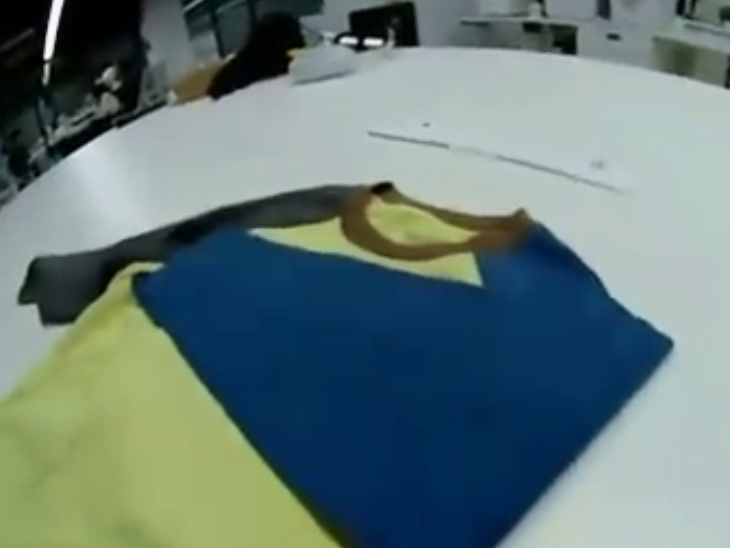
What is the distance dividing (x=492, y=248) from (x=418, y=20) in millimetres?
2851

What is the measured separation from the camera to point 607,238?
0.846ft

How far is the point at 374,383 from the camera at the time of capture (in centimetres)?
19.0

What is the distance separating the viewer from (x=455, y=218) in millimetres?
297

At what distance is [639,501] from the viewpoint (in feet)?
0.403

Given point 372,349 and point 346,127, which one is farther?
point 346,127

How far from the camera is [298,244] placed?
0.311 m

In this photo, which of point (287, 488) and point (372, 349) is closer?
point (287, 488)

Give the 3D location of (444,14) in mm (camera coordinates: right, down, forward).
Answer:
(385, -1709, 2646)

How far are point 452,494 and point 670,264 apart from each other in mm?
190

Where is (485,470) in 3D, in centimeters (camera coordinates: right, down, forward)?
(4.0, 6.7, 14.3)

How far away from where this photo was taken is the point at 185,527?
15.7 centimetres

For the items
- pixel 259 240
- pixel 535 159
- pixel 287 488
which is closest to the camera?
pixel 287 488

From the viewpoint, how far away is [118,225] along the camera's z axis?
489 millimetres

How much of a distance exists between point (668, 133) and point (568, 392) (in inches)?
16.11

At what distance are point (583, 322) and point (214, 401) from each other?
18.0 centimetres

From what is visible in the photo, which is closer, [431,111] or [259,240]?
[259,240]

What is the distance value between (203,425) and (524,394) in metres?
0.146

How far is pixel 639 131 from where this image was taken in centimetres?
42.4

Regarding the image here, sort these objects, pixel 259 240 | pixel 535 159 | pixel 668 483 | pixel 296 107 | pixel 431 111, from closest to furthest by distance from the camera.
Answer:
pixel 668 483
pixel 259 240
pixel 535 159
pixel 431 111
pixel 296 107

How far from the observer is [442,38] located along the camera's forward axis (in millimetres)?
2701

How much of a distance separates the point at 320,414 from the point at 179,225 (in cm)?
29.1

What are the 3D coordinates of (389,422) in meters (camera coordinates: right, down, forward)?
(0.009, 0.057, 0.171)
